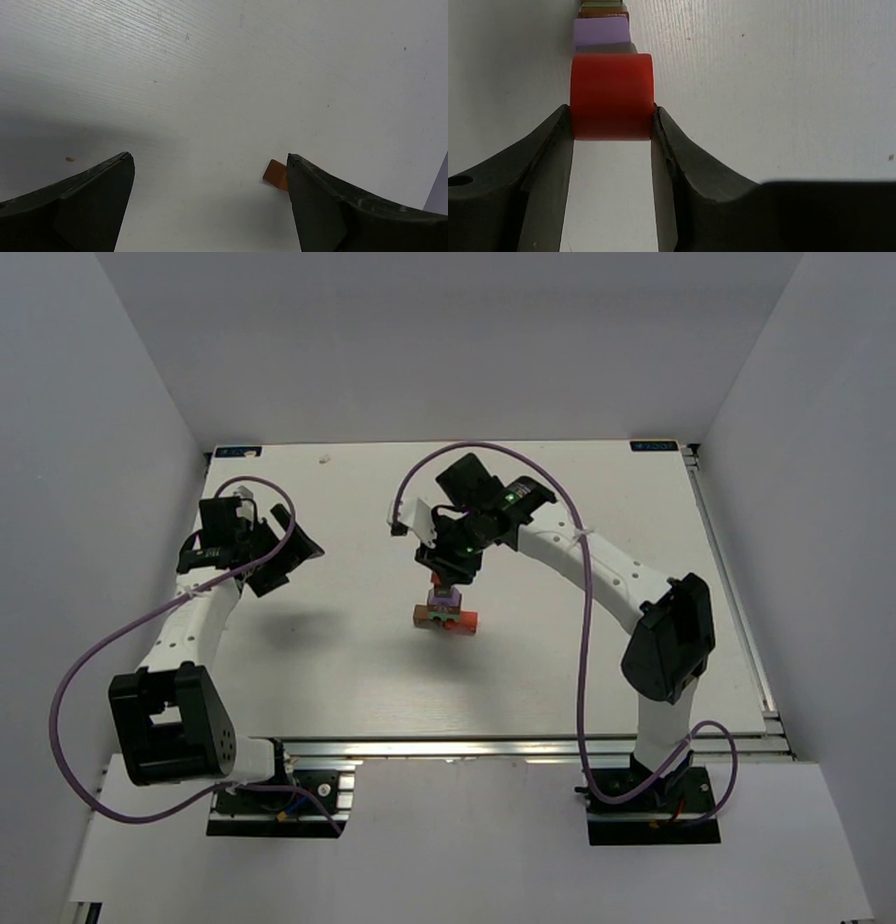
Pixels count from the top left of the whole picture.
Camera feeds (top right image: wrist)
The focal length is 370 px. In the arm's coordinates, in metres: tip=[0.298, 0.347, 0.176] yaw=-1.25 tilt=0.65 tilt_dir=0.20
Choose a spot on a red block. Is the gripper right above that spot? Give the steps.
Red block: pixel (612, 95)
Where the gripper would land: (613, 112)
Gap right in the picture ≈ -0.001 m
Gap up in the picture ≈ 0.010 m
Picture right, in the arm's axes = (cos(yaw), sin(yaw)) = (cos(-1.25), sin(-1.25)) = (0.315, -0.949)
Picture up, in the arm's axes = (-sin(yaw), cos(yaw)) = (0.949, 0.315)
Move = gap right × picture right + gap up × picture up = -0.001 × (0.315, -0.949) + 0.010 × (0.949, 0.315) = (0.009, 0.004) m
Goal = tip + move = (0.298, 0.347) + (0.009, 0.004) = (0.307, 0.351) m
Distance to move = √(0.009² + 0.004²) = 0.010 m
Lined up (within 0.02 m)? 0.010 < 0.02, so yes
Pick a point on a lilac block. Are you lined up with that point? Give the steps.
Lilac block: pixel (602, 36)
Where the gripper would land: (613, 112)
Gap right in the picture ≈ -0.003 m
Gap up in the picture ≈ 0.023 m
Picture right, in the arm's axes = (cos(yaw), sin(yaw)) = (cos(-1.25), sin(-1.25)) = (0.315, -0.949)
Picture up, in the arm's axes = (-sin(yaw), cos(yaw)) = (0.949, 0.315)
Move = gap right × picture right + gap up × picture up = -0.003 × (0.315, -0.949) + 0.023 × (0.949, 0.315) = (0.021, 0.010) m
Goal = tip + move = (0.298, 0.347) + (0.021, 0.010) = (0.319, 0.357) m
Distance to move = √(0.021² + 0.010²) = 0.023 m
Lined up (within 0.02 m)? 0.023 ≥ 0.02, so no
